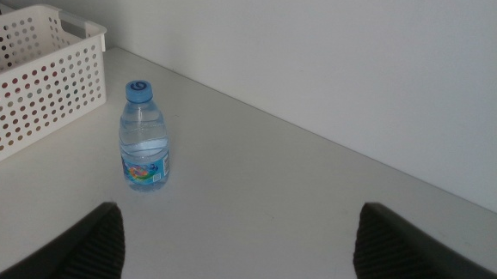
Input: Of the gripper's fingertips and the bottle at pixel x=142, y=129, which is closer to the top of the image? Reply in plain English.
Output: The bottle at pixel x=142, y=129 is nearer the top of the image than the gripper's fingertips.
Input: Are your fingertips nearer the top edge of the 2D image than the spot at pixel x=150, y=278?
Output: Yes.
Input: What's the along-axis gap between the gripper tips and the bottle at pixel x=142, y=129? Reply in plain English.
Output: The approach-axis offset between the TCP and the bottle at pixel x=142, y=129 is 36.3 cm.
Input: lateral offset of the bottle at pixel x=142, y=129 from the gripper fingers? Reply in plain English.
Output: I need to move sideways to line up with the bottle at pixel x=142, y=129, and the move is 11.0 cm left.
